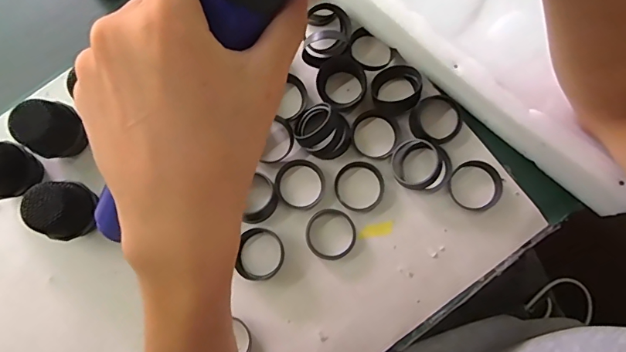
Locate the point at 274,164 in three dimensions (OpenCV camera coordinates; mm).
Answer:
(-35, -11, 391)

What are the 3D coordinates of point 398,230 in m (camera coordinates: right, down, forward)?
(0.075, 0.048, 0.379)

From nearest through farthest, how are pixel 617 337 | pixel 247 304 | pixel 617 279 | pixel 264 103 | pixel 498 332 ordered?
pixel 264 103, pixel 617 337, pixel 247 304, pixel 498 332, pixel 617 279

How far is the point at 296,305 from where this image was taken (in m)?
0.371

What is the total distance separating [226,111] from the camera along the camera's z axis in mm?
166

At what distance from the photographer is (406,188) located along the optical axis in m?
0.383

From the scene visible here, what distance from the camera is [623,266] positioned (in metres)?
0.544

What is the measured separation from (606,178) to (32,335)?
49.2cm

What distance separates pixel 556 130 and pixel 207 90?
0.298 metres

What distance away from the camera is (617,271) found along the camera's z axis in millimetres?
550

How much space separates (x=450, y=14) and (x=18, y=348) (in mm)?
468

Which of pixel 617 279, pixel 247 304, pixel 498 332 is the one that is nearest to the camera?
pixel 247 304

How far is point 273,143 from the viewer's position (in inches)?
15.65

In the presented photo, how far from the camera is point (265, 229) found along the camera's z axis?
38.0 cm

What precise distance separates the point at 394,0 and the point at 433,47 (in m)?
0.051

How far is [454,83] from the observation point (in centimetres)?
36.7

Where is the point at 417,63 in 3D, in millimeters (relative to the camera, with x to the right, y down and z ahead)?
(93, -99, 382)

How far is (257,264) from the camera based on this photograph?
0.374m

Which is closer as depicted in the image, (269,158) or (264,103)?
(264,103)

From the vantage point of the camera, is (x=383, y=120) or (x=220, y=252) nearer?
(x=220, y=252)

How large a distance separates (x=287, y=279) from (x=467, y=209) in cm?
16.8

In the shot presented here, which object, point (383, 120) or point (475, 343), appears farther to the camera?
point (475, 343)

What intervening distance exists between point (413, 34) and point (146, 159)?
0.865ft
